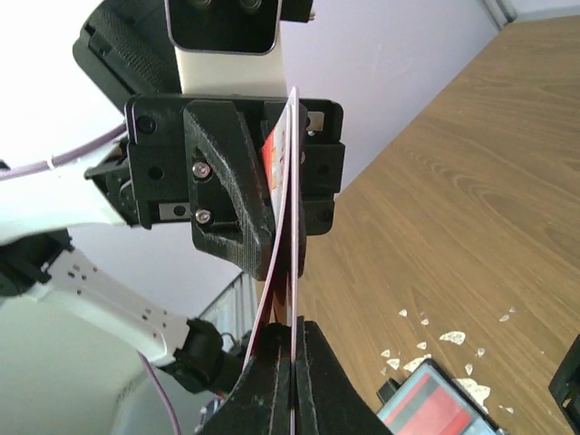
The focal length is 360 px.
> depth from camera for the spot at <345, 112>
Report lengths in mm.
716
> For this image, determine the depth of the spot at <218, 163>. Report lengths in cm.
12.3
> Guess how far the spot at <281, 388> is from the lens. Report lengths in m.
0.063
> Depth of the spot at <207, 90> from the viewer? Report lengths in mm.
157
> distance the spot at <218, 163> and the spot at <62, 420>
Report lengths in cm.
115.3
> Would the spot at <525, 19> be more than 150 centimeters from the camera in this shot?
No
